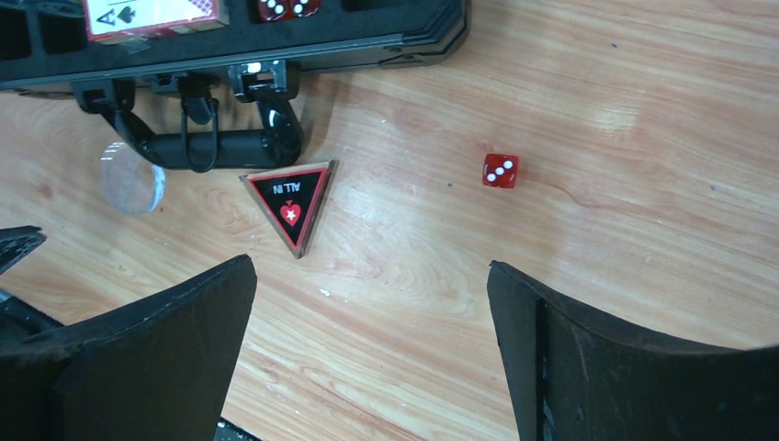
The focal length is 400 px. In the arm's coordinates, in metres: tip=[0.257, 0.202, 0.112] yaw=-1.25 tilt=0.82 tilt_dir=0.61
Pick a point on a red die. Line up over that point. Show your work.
Red die: at (502, 164)
Going straight down, the gripper lands at: (424, 231)
Error right in the picture ≈ 0.045 m
Error up in the picture ≈ 0.039 m
Picture right, in the arm's axes = (cos(yaw), sin(yaw)) = (cos(-1.25), sin(-1.25)) = (0.315, -0.949)
Picture up, in the arm's axes = (-sin(yaw), cos(yaw)) = (0.949, 0.315)
Move = error right × picture right + error up × picture up = 0.045 × (0.315, -0.949) + 0.039 × (0.949, 0.315) = (0.051, -0.030) m
Goal = tip + move = (0.257, 0.202) + (0.051, -0.030) = (0.308, 0.172) m
Length of the move = √(0.051² + (-0.030)²) = 0.059 m
Lined up before moving (within 0.02 m)? 0.059 ≥ 0.02, so no
